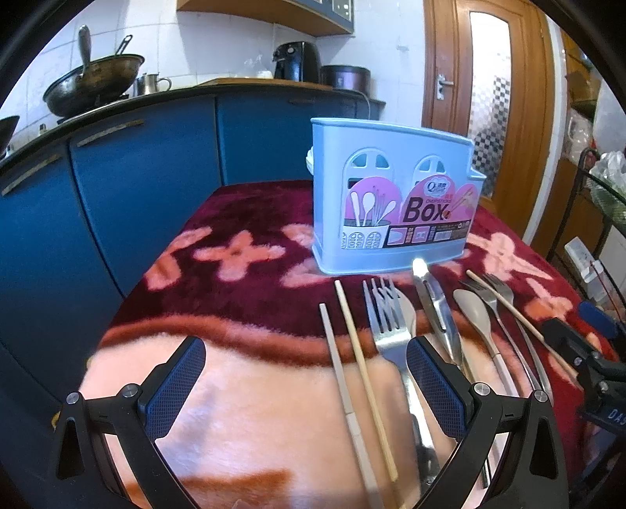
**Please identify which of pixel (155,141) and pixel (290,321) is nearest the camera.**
Pixel (290,321).

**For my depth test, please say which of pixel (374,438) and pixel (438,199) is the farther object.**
Pixel (438,199).

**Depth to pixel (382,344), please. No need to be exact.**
6 inches.

